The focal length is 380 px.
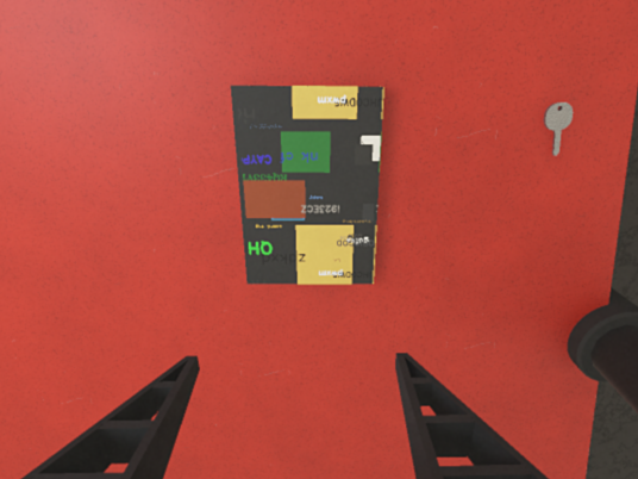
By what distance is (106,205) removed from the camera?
358 millimetres

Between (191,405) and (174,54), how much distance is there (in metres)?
0.368

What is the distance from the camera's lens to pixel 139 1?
0.294 m

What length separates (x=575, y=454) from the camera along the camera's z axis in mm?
474

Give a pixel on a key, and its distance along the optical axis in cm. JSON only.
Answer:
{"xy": [557, 122], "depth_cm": 31.8}

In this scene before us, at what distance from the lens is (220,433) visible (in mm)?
465

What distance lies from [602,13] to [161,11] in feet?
1.134

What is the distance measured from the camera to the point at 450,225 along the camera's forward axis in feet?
1.181

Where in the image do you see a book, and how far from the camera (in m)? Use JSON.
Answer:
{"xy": [308, 181], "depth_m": 0.331}

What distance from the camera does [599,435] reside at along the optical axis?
1621mm

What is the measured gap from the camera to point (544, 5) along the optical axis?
0.288 metres

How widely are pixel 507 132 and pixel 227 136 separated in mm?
243

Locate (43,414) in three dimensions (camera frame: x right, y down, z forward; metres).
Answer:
(-0.315, 0.200, 0.456)

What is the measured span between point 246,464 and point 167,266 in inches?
11.00

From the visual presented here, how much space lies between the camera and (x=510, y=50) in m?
0.301

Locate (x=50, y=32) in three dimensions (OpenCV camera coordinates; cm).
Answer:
(-20.9, -16.1, 30.4)
